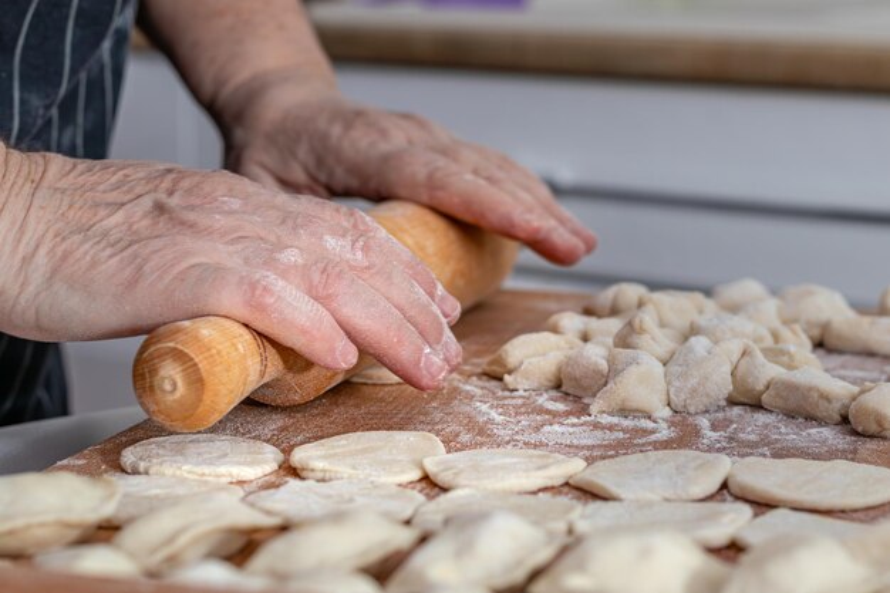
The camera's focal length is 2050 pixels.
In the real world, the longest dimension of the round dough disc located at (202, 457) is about 2.9 inches.
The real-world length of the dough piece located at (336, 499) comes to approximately 3.1 inches.
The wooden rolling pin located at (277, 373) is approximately 2.0 inches in width.
